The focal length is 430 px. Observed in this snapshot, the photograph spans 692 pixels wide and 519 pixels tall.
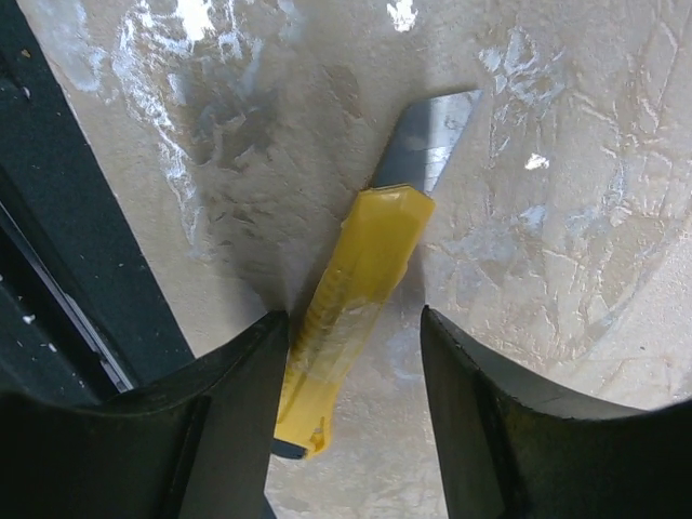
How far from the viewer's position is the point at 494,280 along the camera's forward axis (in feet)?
0.498

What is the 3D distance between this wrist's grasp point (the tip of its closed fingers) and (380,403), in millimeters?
59

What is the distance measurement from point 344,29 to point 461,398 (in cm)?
8.8

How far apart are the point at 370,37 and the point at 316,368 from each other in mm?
103

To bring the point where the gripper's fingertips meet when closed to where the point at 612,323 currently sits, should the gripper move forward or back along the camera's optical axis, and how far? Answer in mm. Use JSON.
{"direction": "forward", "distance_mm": 23}

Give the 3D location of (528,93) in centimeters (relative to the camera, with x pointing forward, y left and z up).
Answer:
(11.3, -4.7, 4.6)

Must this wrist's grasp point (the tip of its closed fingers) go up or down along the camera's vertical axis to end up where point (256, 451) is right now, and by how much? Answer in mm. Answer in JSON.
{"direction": "down", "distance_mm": 29}

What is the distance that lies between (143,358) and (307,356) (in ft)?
0.211

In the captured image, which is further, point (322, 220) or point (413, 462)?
point (413, 462)

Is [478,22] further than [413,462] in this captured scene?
No

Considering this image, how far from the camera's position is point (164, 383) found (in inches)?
3.27

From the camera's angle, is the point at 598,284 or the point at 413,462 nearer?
the point at 598,284

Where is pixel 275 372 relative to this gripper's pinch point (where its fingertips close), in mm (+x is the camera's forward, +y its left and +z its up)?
(-21, 22, -14)

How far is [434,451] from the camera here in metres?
0.217

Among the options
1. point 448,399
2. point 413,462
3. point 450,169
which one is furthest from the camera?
point 413,462

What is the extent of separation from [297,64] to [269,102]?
0.012m

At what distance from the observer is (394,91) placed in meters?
0.109

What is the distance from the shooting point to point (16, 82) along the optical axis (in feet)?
0.329

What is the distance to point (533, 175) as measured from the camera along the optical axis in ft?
0.421

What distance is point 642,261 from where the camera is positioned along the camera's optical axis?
0.154 meters

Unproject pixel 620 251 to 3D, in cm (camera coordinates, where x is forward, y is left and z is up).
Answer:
(15.0, -9.4, 0.5)

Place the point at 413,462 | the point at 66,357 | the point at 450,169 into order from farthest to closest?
the point at 413,462 > the point at 66,357 > the point at 450,169

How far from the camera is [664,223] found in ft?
0.474

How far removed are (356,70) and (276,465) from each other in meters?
0.184

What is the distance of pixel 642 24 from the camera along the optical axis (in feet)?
0.347

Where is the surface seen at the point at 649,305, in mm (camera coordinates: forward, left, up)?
(169, -118, -16)

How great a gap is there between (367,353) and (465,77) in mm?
104
